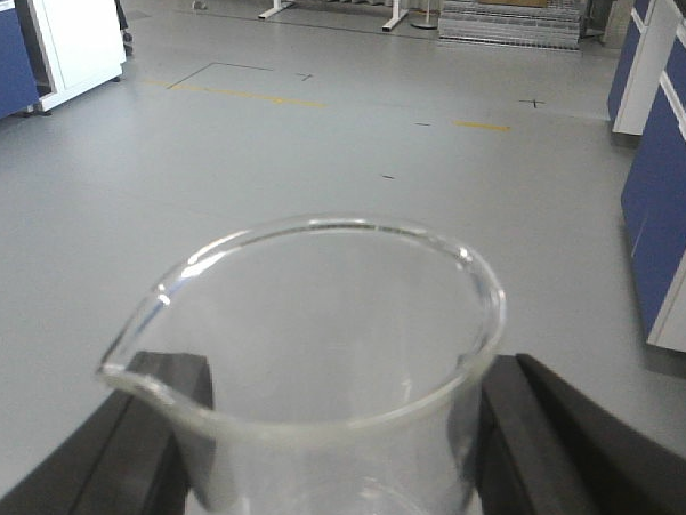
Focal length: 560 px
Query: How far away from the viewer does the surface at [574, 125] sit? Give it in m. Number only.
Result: 2.84
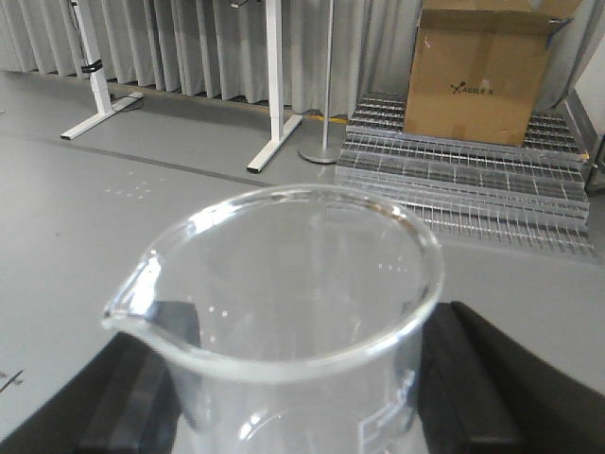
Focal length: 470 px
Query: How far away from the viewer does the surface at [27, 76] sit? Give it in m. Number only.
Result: 3.27
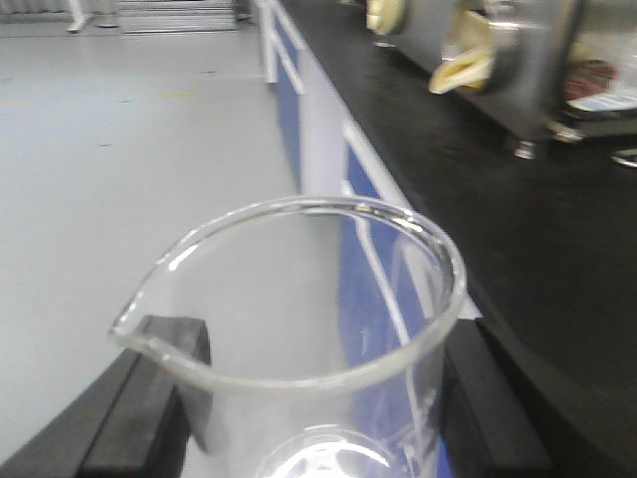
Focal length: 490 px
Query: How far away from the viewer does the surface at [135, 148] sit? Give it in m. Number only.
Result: 2.45
